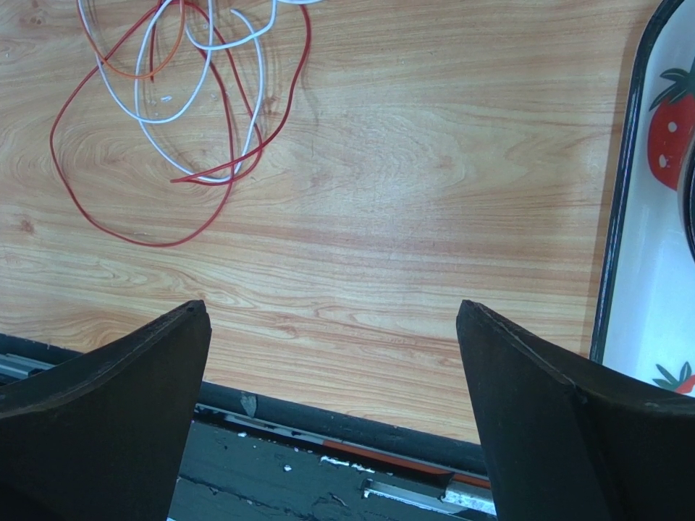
**Question:** the depth at the tray at column 627, row 163?
[A] 34.2cm
[B] 20.1cm
[C] 11.9cm
**Answer:** B

**Question:** What's the camera depth reading for the surface at column 462, row 273?
[A] 7.2cm
[B] 13.7cm
[C] 49.7cm
[D] 26.1cm
**Answer:** D

**Question:** Tell me the distance from the viewpoint to the surface at column 230, row 197.
[A] 21.6cm
[B] 15.3cm
[C] 42.7cm
[D] 30.4cm
**Answer:** D

**Question:** Is the surface at column 440, row 34 or the surface at column 203, row 477 the nearer one?
[A] the surface at column 203, row 477
[B] the surface at column 440, row 34
**Answer:** B

**Question:** Depth to the surface at column 381, row 144, please.
[A] 49.9cm
[B] 25.6cm
**Answer:** B

**Question:** Of the surface at column 111, row 229 and the surface at column 400, row 100, which has the smaller depth?
[A] the surface at column 400, row 100
[B] the surface at column 111, row 229
**Answer:** A

